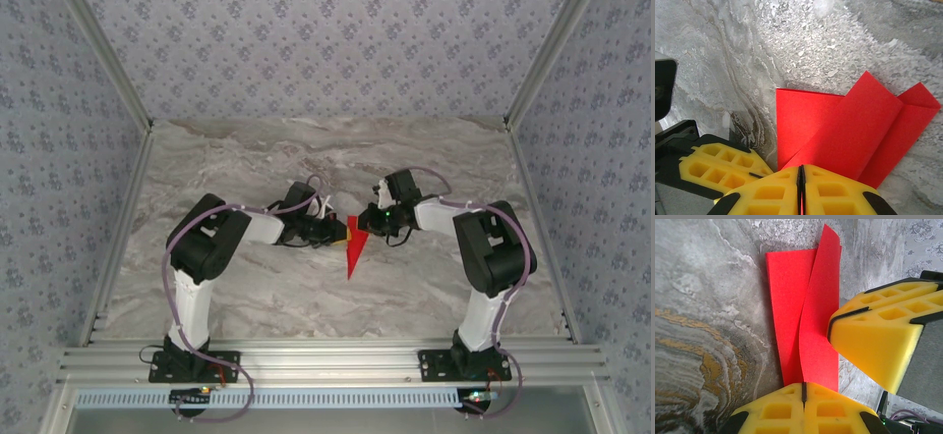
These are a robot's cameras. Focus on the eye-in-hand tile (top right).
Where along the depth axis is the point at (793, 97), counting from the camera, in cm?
10.3 cm
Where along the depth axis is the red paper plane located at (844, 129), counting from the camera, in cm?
8.2 cm
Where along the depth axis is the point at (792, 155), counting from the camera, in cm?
11.2 cm
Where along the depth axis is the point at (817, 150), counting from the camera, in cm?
9.2 cm
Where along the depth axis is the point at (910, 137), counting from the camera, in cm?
6.9 cm
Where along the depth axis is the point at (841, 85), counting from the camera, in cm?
8.8 cm
